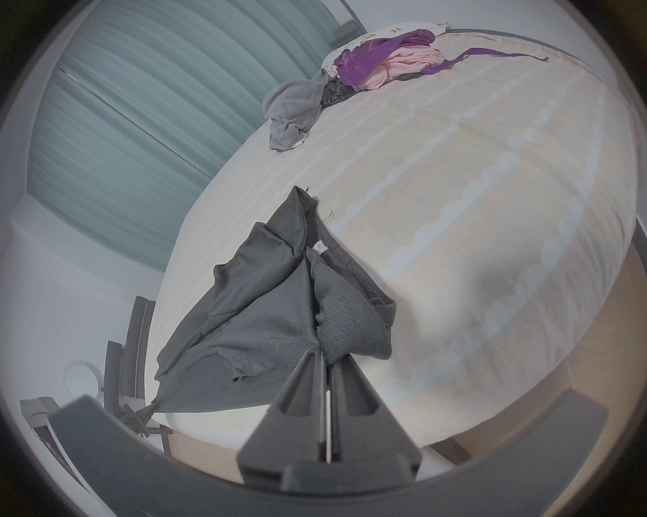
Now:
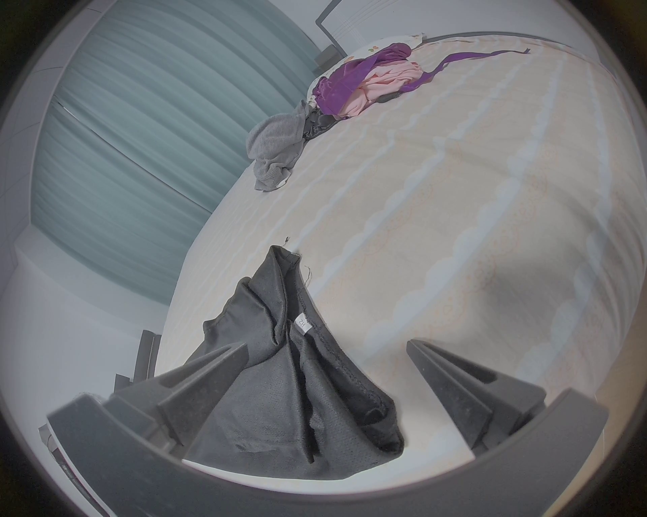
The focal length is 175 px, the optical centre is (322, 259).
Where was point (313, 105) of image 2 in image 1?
[333, 75]
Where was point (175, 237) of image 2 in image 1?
[173, 201]
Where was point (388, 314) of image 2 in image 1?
[408, 241]
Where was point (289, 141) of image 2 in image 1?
[307, 106]
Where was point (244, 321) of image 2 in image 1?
[259, 258]
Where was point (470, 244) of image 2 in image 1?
[475, 192]
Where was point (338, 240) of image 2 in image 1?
[361, 187]
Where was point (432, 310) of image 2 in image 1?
[446, 237]
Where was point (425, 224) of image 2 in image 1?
[439, 176]
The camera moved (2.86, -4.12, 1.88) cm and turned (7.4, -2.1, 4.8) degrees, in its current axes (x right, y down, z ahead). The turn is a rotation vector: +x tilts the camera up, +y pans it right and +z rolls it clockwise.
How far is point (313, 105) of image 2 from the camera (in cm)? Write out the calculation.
In image 1: (333, 75)
Lens distortion: too large to triangulate
Depth by eye: about 38.8 cm
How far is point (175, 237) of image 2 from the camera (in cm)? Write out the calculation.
In image 1: (173, 201)
Lens distortion: too large to triangulate
Depth by eye: about 144.6 cm
